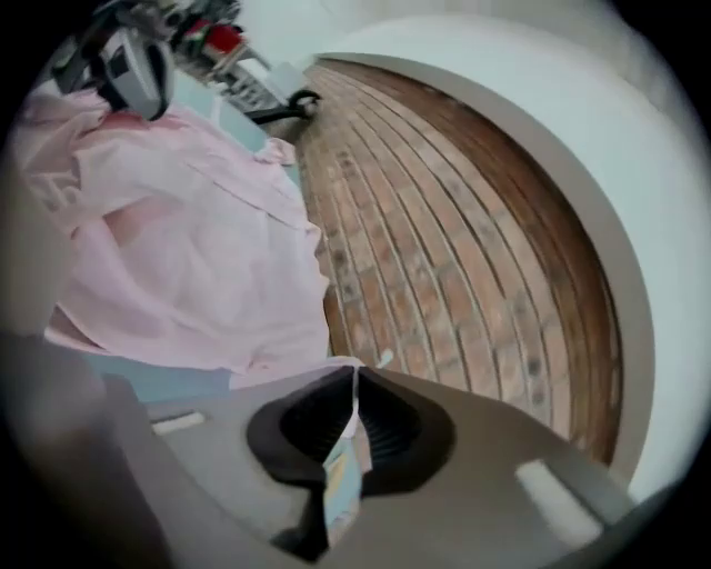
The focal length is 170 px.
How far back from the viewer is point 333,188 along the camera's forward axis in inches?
20.08

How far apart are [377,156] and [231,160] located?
1.364ft

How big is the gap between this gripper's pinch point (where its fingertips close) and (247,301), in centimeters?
22.8

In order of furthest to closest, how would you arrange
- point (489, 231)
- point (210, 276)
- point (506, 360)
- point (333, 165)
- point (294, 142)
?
point (294, 142), point (333, 165), point (489, 231), point (506, 360), point (210, 276)

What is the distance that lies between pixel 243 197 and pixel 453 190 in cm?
48.5

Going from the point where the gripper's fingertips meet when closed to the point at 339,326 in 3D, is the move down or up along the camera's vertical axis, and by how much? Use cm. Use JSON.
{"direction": "down", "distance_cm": 5.3}

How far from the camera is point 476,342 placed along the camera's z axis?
288mm

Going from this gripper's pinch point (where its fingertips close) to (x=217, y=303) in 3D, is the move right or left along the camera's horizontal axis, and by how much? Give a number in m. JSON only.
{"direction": "left", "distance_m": 0.196}

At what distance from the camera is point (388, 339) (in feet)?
1.195

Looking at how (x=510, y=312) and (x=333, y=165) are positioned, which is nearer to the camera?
(x=510, y=312)

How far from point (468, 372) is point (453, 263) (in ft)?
0.758

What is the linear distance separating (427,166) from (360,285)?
0.377 metres

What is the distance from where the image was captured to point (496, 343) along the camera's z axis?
0.270 m

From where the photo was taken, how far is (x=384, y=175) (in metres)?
0.436

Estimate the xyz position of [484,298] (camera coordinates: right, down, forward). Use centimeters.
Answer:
(26.1, 2.8, 29.5)

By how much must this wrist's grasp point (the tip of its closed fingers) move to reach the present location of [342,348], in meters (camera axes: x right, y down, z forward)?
(-0.031, 0.107, 0.299)

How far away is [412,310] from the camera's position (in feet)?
1.159

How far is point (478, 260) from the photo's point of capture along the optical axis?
0.310 m

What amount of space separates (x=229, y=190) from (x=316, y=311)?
0.326 m

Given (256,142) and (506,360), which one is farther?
(256,142)

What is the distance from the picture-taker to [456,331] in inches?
12.17

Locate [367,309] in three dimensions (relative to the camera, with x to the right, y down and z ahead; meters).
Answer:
(0.023, 0.059, 0.397)

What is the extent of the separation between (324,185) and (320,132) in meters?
0.383

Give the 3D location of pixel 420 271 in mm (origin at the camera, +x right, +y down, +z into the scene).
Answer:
(140, -29, 360)

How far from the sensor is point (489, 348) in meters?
0.274

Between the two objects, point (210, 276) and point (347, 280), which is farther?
point (347, 280)

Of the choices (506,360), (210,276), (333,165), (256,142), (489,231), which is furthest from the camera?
(333,165)
